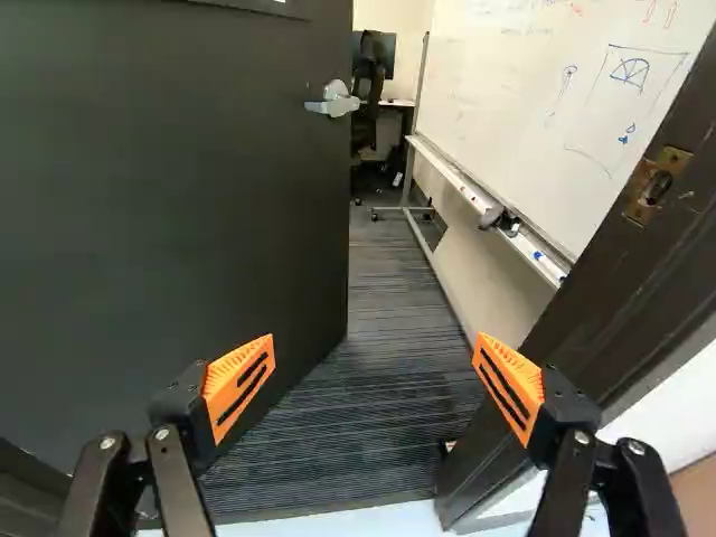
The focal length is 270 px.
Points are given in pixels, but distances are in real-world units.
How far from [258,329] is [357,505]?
2.124 ft

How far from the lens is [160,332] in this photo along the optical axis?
1.901 ft

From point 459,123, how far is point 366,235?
102.6 centimetres

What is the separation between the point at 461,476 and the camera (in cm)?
66.6

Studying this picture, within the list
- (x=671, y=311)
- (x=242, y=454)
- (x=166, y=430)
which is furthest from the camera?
(x=242, y=454)

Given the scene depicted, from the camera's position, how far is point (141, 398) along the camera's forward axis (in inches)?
23.82

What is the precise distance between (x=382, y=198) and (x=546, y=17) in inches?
78.84

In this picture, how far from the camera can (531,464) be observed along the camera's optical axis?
0.437 meters

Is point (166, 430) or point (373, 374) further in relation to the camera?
point (373, 374)

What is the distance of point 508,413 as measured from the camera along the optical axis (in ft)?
0.458

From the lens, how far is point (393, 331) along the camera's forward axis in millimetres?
1389

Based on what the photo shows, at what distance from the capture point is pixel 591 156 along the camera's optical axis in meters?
0.629

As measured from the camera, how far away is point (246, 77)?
1.667 ft

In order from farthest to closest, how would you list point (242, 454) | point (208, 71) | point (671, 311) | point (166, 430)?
point (242, 454) > point (208, 71) > point (671, 311) > point (166, 430)

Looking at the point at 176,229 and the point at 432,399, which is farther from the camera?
the point at 432,399

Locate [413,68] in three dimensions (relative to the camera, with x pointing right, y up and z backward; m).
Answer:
(0.480, 2.232, -2.794)

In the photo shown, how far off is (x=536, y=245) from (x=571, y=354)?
58.0 centimetres

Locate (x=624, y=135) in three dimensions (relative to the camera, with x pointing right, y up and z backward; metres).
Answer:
(0.542, 0.305, -0.549)

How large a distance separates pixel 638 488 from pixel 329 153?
82.5 cm

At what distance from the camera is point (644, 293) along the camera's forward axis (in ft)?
0.841

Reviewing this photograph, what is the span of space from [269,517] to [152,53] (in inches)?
45.45

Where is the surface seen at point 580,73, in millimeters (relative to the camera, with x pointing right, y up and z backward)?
(524, 512, -642)

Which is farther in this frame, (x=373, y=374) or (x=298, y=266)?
(x=373, y=374)
